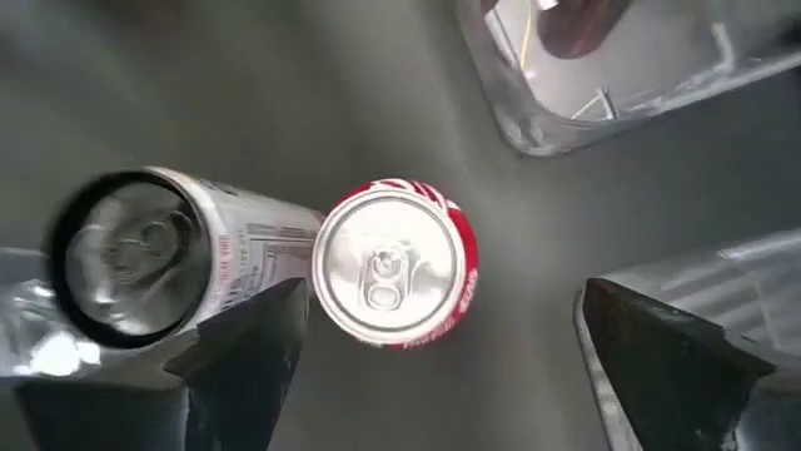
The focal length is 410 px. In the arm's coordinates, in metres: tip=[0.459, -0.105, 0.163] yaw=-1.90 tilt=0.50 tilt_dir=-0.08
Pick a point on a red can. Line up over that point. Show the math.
Red can: pixel (394, 263)
Going straight down, the gripper lands at: (449, 294)
Gap right in the image ≈ -0.018 m
Gap up in the image ≈ 0.010 m
Image right, in the arm's axes = (cos(yaw), sin(yaw)) = (cos(-1.90), sin(-1.90)) = (-0.323, -0.946)
Image up, in the arm's axes = (-sin(yaw), cos(yaw)) = (0.946, -0.323)
Move = gap right * image right + gap up * image up = -0.018 * (-0.323, -0.946) + 0.010 * (0.946, -0.323) = (0.015, 0.014) m
Goal = tip + move = (0.459, -0.105) + (0.015, 0.014) = (0.474, -0.091) m
Distance to move = sqrt(0.015^2 + 0.014^2) = 0.021 m
Lined up before the move (within 0.02 m)? 0.021 >= 0.02, so no
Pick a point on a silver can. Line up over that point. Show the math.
Silver can: pixel (150, 269)
Going straight down, the gripper lands at: (449, 294)
Gap right in the image ≈ -0.090 m
Gap up in the image ≈ 0.006 m
Image right, in the arm's axes = (cos(yaw), sin(yaw)) = (cos(-1.90), sin(-1.90)) = (-0.323, -0.946)
Image up, in the arm's axes = (-sin(yaw), cos(yaw)) = (0.946, -0.323)
Move = gap right * image right + gap up * image up = -0.090 * (-0.323, -0.946) + 0.006 * (0.946, -0.323) = (0.035, 0.083) m
Goal = tip + move = (0.459, -0.105) + (0.035, 0.083) = (0.494, -0.022) m
Distance to move = sqrt(0.035^2 + 0.083^2) = 0.090 m
Lined up before the move (within 0.02 m)? 0.090 >= 0.02, so no
